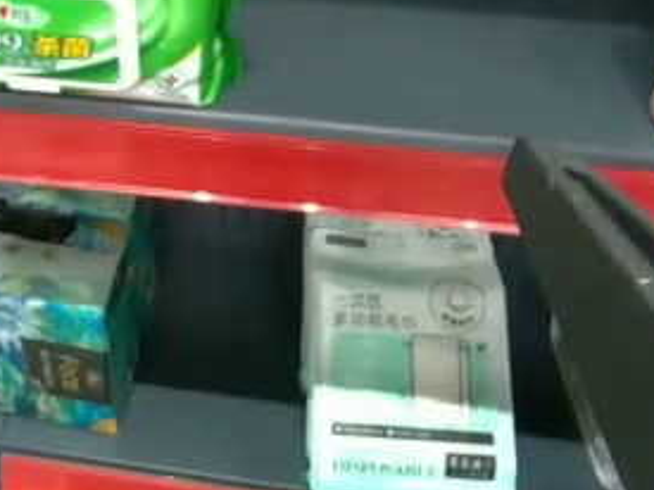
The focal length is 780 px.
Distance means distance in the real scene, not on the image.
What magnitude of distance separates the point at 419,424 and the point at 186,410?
0.200 m

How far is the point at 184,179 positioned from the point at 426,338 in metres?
0.365

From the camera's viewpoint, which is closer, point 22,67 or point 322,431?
point 22,67

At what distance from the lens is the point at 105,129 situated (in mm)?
393

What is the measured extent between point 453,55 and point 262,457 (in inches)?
15.28

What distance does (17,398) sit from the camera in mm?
640

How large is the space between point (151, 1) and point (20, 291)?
282 millimetres

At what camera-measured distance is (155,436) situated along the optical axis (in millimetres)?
686

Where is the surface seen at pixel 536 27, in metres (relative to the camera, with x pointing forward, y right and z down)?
(0.518, 0.126, -0.135)

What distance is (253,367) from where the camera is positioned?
76.4 centimetres

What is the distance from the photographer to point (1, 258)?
557 millimetres

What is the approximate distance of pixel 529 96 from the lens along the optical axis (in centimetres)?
46.2

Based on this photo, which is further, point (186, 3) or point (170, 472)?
point (170, 472)

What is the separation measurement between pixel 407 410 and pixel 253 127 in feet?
1.194

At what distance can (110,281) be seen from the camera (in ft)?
1.862

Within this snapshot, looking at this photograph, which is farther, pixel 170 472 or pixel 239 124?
pixel 170 472

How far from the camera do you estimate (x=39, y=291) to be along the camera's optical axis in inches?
21.54

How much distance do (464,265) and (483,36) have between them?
0.300 m

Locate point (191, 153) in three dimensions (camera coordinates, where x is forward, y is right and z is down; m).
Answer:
(0.404, -0.070, -0.047)

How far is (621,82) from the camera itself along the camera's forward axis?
48.7 centimetres

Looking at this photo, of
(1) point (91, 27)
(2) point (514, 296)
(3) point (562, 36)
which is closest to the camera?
(1) point (91, 27)

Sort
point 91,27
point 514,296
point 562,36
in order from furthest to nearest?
point 514,296, point 562,36, point 91,27

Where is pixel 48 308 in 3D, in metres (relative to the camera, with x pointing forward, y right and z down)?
(0.551, -0.201, 0.047)
